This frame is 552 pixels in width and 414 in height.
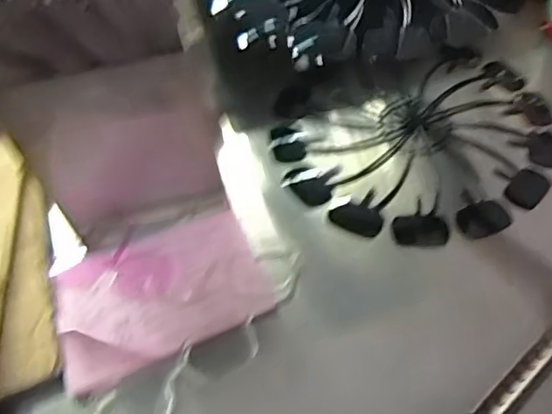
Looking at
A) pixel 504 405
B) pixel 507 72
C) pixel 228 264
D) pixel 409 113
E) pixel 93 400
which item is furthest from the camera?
pixel 507 72

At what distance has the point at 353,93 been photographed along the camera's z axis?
0.68 m

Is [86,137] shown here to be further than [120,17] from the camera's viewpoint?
Yes

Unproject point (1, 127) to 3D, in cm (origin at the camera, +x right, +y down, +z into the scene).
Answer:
(-27.3, -8.3, 63.3)

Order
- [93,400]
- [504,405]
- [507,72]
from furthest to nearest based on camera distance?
[507,72], [93,400], [504,405]

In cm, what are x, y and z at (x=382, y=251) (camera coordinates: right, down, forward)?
(11.4, 4.7, 58.6)

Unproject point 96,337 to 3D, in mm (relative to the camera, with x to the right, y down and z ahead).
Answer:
(-144, 107, 514)

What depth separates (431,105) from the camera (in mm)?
653

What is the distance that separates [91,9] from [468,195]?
0.38 metres

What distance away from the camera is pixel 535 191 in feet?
1.86

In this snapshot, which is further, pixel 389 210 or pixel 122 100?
pixel 122 100

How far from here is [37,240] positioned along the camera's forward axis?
1.886ft

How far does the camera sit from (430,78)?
67.8 centimetres

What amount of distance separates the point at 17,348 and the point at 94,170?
0.20 m

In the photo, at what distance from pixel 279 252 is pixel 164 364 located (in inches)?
5.46

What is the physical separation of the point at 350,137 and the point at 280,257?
0.17 meters

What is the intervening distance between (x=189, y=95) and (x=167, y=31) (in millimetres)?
250

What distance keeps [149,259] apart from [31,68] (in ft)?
0.68

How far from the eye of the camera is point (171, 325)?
51.9 centimetres

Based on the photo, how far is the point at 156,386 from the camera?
498 millimetres

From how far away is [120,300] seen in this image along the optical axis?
538mm

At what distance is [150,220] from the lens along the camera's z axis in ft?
1.96

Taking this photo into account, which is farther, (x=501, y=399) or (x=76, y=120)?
(x=76, y=120)
